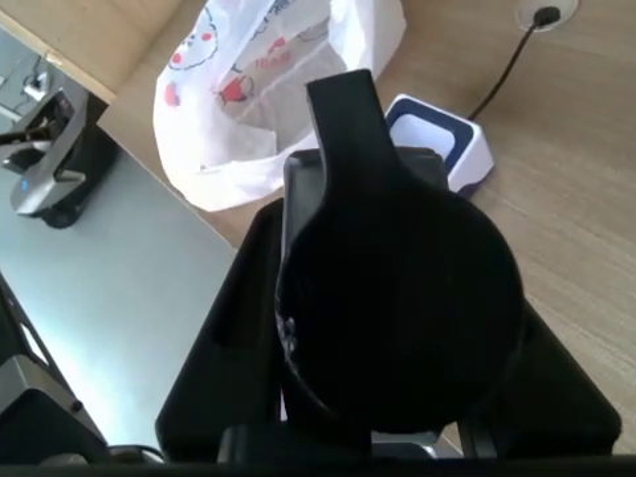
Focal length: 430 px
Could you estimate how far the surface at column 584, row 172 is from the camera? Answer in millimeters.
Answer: 364 mm
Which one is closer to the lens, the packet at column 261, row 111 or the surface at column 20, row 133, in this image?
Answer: The packet at column 261, row 111
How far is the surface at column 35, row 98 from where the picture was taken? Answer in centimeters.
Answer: 241.2 cm
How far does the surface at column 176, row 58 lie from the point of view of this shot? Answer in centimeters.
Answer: 48.7 cm
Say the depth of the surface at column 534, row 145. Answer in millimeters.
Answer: 391 mm
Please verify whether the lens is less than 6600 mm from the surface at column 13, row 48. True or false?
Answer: True
